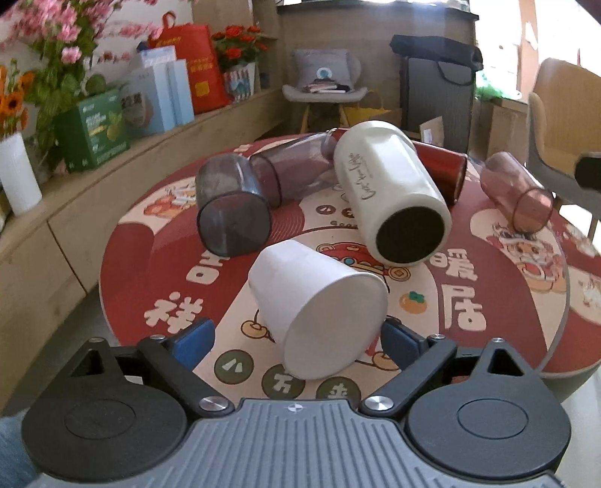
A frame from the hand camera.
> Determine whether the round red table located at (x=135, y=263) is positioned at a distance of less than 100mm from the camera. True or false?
false
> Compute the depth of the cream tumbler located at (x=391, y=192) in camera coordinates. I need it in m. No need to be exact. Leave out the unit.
0.18
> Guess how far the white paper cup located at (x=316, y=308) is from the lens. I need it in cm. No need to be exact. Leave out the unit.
12
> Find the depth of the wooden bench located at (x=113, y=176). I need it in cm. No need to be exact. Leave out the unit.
60
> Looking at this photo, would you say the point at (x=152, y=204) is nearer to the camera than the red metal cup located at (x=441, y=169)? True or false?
false
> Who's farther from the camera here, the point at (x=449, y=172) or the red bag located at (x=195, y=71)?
red bag located at (x=195, y=71)
